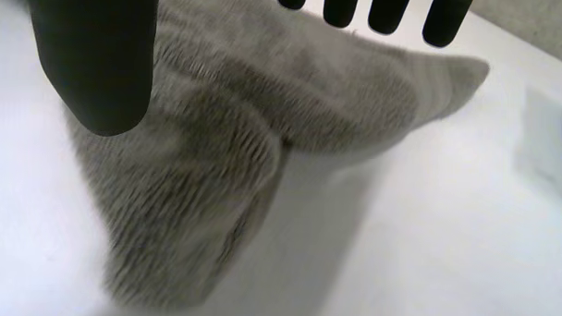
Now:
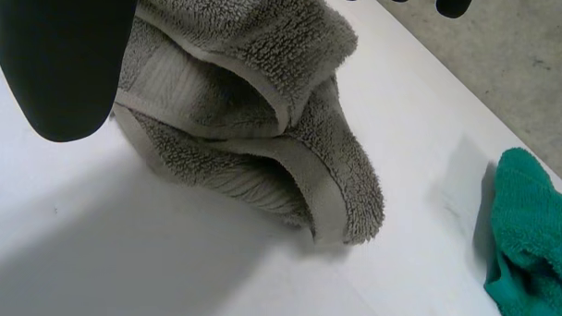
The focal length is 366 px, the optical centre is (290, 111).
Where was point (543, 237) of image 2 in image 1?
out of view
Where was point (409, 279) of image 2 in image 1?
[528, 262]
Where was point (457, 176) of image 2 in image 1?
[536, 135]
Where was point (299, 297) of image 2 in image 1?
[427, 313]
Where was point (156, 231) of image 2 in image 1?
[272, 283]
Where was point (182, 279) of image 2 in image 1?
out of view
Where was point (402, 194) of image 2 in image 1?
[490, 171]
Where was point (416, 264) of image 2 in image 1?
[529, 244]
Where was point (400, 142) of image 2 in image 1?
[469, 116]
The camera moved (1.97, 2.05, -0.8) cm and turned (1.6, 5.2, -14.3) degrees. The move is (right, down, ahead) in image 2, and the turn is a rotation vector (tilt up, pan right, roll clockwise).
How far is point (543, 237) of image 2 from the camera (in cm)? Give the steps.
In image 1: out of view, so can't triangulate
Estimated depth ≈ 26.1 cm
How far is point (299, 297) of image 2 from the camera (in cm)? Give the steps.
In image 1: (427, 313)
Lens distortion: small
Without the rotation = (427, 313) rotated by (-1.6, -5.2, 14.3) degrees = (338, 345)
Parallax in y = 345 - 297 = 48 px
Pixels from centre = 345 - 111 = 234 px
Depth = (focal length * move down - pixels from centre * move ahead) / parallax = (366 * 2.05 - 234 * (-0.8)) / 48 = (750.3 - (-187.2)) / 48 = 937.5 / 48 = 19.5 cm
